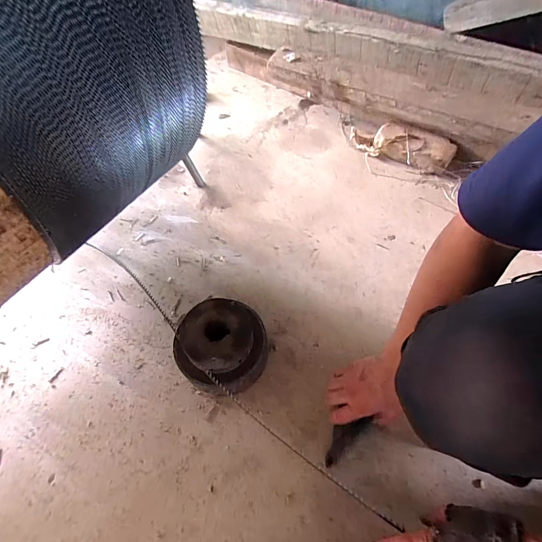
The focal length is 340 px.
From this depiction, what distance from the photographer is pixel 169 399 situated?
600 mm

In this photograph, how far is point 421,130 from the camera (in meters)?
0.918

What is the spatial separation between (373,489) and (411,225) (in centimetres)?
55.7

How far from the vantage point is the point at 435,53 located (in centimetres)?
84.0

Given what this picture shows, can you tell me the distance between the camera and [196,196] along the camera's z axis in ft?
2.894

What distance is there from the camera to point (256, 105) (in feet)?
3.600

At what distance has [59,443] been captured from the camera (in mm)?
564

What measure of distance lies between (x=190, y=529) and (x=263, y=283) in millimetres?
433

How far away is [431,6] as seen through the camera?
0.955 metres

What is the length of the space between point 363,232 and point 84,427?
68.2 cm

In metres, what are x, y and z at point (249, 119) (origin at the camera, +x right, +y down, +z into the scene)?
(-0.065, -0.471, 1.056)

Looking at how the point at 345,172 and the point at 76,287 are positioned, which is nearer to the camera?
the point at 76,287

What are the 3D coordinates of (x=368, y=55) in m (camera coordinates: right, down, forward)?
(0.266, -0.585, 0.920)

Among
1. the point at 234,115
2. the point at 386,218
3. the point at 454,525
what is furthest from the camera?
the point at 234,115

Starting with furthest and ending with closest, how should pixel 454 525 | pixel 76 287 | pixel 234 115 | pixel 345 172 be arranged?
pixel 234 115 > pixel 345 172 > pixel 76 287 > pixel 454 525

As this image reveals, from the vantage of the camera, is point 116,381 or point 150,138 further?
point 116,381

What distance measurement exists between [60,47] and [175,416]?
536 mm

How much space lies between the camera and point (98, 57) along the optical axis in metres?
0.383

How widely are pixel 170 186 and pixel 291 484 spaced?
74.0 cm

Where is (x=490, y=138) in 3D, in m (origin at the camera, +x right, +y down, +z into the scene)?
(0.532, -0.320, 0.821)

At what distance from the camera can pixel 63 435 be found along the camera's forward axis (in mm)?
571

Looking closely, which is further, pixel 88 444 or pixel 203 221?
pixel 203 221

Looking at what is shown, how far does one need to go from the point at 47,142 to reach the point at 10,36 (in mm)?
96
